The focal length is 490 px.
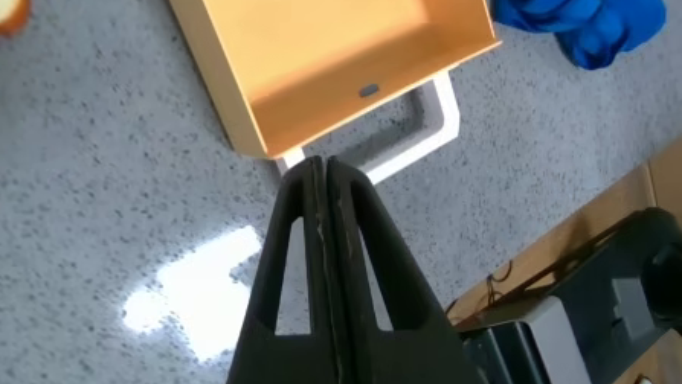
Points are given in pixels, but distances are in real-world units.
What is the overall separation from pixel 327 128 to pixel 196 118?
89mm

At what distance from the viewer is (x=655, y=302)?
598mm

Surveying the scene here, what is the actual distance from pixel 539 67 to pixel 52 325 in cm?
45.2

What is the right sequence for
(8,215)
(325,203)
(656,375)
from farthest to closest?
(656,375) > (8,215) > (325,203)

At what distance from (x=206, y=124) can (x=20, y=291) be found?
153 mm

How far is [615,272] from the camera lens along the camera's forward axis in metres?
0.594

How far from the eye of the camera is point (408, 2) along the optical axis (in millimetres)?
394

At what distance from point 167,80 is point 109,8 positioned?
0.053 metres

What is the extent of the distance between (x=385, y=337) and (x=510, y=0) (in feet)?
1.379

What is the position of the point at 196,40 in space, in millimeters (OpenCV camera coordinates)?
(-88, -92, 291)

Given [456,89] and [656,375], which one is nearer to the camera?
[456,89]

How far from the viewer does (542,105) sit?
48.4 centimetres

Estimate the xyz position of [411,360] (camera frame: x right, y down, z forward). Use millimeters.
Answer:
(11, 26, 79)

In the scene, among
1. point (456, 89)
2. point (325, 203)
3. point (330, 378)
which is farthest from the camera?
point (456, 89)

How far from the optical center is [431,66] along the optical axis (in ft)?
1.171

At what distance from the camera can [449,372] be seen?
0.077m

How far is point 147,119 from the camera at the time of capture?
0.984ft

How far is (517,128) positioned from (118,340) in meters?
0.378

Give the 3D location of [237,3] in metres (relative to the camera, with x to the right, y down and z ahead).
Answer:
(-0.070, -0.125, 0.323)

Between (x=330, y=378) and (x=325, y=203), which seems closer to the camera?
(x=330, y=378)

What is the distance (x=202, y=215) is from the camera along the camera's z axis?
32.3 cm

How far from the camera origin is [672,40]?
582 mm

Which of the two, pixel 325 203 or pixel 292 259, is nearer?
pixel 325 203
